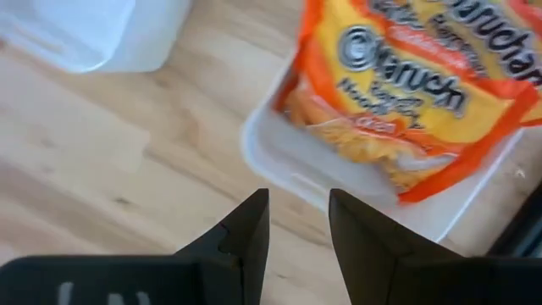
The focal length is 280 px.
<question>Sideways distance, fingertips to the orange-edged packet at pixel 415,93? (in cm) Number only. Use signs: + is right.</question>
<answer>6.8</answer>
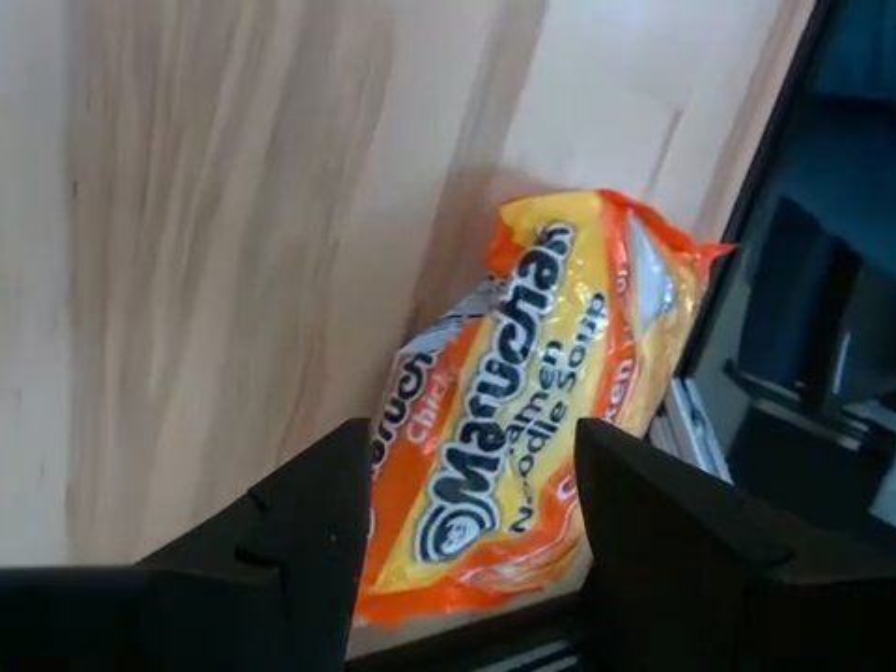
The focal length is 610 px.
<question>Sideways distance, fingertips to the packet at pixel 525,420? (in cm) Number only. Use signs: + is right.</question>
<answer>1.6</answer>
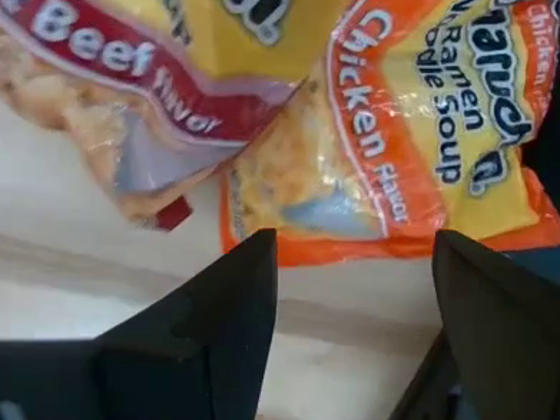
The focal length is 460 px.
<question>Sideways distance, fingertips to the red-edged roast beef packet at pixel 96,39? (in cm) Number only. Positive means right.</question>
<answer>-6.1</answer>
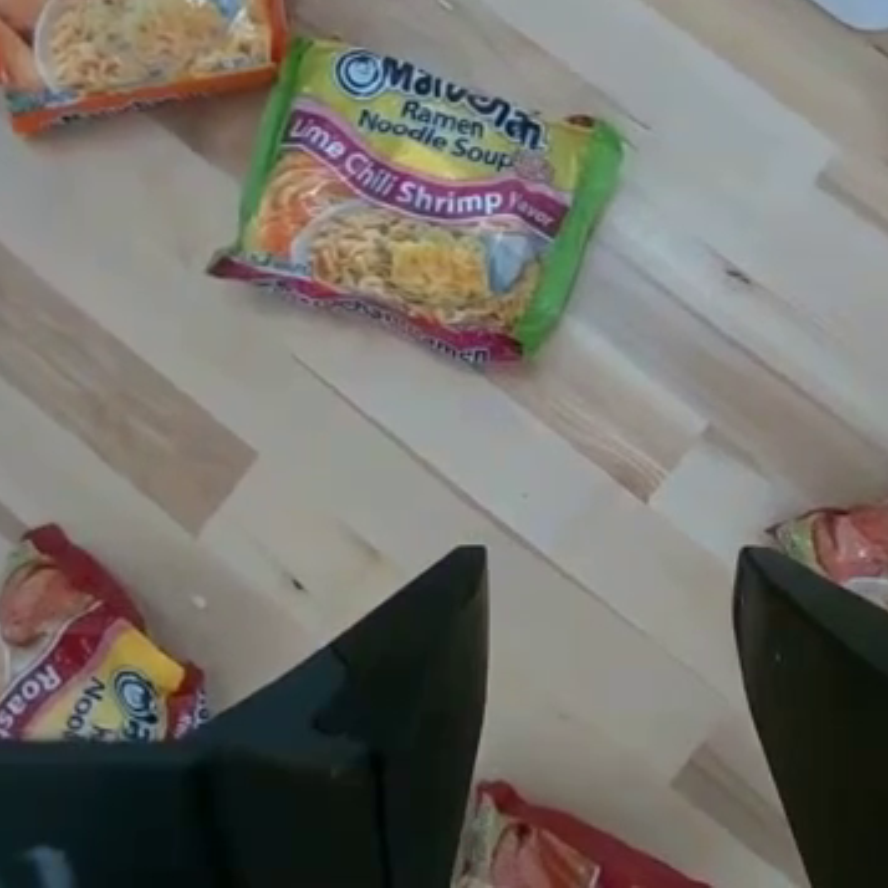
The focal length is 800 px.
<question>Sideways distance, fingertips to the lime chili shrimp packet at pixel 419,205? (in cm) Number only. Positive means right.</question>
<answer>-5.9</answer>
